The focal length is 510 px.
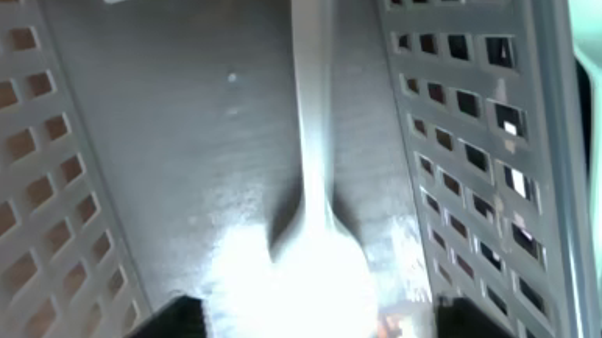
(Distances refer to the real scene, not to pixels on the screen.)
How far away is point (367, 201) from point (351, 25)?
63 mm

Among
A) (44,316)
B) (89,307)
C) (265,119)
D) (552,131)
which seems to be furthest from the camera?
(265,119)

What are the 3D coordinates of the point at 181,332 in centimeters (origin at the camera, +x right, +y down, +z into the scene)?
(-2.0, 2.7, 8.6)

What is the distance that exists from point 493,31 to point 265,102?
0.091m

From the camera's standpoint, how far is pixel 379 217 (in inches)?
7.33

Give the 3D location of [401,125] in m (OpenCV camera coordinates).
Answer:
(0.035, -0.015, 0.176)

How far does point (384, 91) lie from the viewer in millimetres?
173

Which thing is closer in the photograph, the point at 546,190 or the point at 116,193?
the point at 546,190

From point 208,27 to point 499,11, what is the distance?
0.327 feet

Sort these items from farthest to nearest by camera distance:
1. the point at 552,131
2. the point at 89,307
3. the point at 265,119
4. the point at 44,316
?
1. the point at 265,119
2. the point at 89,307
3. the point at 44,316
4. the point at 552,131

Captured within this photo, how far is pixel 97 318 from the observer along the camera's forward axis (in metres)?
0.152

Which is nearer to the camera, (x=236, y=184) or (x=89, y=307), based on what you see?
(x=89, y=307)

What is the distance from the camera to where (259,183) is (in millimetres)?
179

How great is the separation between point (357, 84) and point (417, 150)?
3.0 centimetres

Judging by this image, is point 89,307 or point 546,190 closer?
point 546,190

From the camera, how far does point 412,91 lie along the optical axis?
0.155 metres

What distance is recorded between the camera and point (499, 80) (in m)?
0.098

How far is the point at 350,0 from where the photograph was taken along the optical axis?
0.536ft

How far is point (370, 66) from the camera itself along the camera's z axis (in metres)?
0.170

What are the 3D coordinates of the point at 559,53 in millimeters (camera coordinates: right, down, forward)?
(43, -19, 82)

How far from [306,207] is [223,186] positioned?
1.19 inches

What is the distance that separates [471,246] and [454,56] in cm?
5.4

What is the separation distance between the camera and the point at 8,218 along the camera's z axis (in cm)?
12.1
